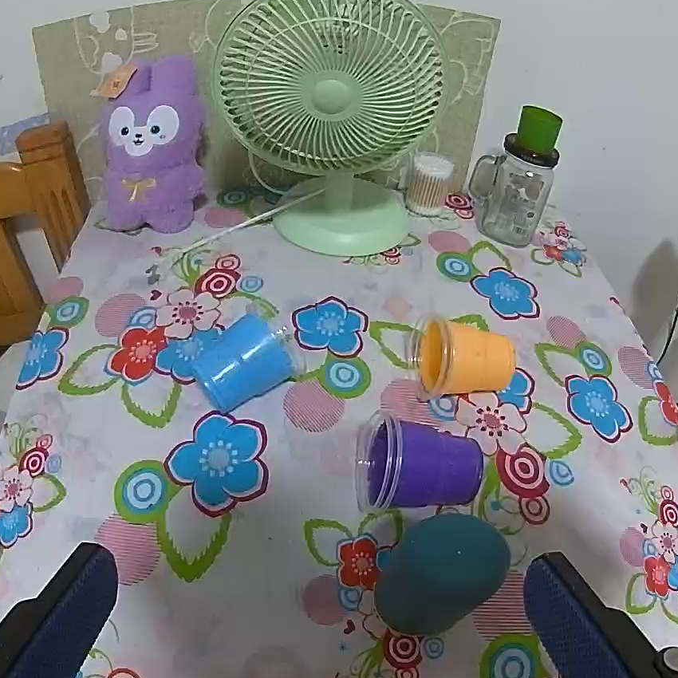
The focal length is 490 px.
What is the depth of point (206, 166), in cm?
61.9
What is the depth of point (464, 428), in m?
0.42
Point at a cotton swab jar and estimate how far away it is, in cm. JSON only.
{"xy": [431, 183], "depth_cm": 58.6}
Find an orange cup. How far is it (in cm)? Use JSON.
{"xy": [465, 358], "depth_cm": 39.5}
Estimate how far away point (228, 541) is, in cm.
35.6
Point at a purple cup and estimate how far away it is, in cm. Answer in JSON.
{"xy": [421, 463], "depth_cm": 33.0}
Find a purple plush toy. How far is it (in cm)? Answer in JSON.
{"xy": [154, 147], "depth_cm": 49.9}
